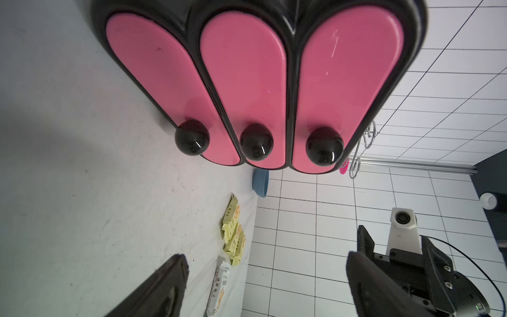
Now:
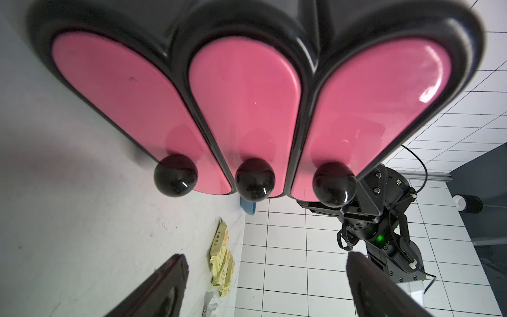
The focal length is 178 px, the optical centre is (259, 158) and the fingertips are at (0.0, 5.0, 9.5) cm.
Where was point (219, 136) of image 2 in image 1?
[226, 103]
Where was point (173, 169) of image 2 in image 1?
[189, 131]
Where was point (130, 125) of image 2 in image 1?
[156, 90]
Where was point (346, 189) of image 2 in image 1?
[333, 150]
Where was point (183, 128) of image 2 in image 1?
[198, 96]
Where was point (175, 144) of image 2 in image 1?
[192, 111]
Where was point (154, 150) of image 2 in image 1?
[175, 116]
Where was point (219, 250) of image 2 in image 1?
[230, 220]
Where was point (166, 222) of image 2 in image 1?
[184, 183]
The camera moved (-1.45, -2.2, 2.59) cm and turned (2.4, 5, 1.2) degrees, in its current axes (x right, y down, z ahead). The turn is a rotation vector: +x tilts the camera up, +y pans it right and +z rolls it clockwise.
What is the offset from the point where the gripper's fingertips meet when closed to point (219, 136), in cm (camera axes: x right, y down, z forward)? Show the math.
Match in image 1: (226, 103)
Lens distortion: small, but non-square pixels can throw off triangulation
Depth by eye ~ 9.7 cm
Right of the camera = (x - centre x) * depth / focal length = (219 - 259) * 9.7 / 178 = -2.2 cm
Down from the camera = (y - centre y) * depth / focal length = (136 - 158) * 9.7 / 178 = -1.2 cm
From the fingertips = (right, down, depth) - fingertips = (-2.2, -1.2, 9.7) - (0.0, 5.0, 9.5) = (-2.2, -6.2, 0.2) cm
Between the fingers? no
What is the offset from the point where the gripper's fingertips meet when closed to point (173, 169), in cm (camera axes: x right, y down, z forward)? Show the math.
Match in image 1: (189, 131)
Lens distortion: small, but non-square pixels can throw off triangulation
Depth by eye ~ 11.6 cm
Right of the camera = (x - centre x) * depth / focal length = (173 - 259) * 11.6 / 178 = -5.6 cm
Down from the camera = (y - centre y) * depth / focal length = (169 - 158) * 11.6 / 178 = 0.7 cm
From the fingertips = (right, down, depth) - fingertips = (-5.6, 0.7, 11.6) - (0.0, 5.0, 9.5) = (-5.6, -4.3, 2.1) cm
Between the fingers? no
